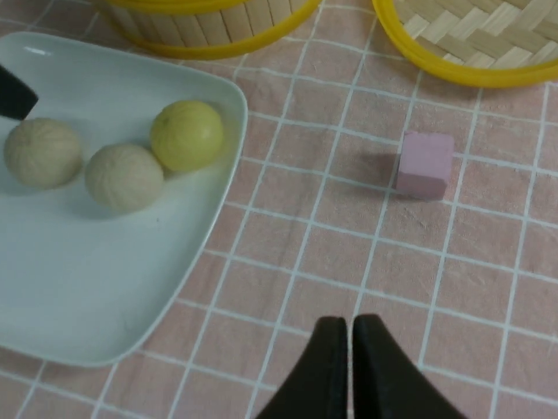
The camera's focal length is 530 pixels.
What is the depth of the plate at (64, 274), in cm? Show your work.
True span ~ 24.7 cm
Edges: (34, 356), (113, 50)
Apparent span = sqrt((113 - 34)**2 + (356 - 50)**2) = 316 px
Distance = focal length * true span / apparent span = 530 * 24.7 / 316 = 41.4 cm
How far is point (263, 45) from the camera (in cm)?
45.4
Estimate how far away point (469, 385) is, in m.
0.34
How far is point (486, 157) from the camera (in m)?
0.40
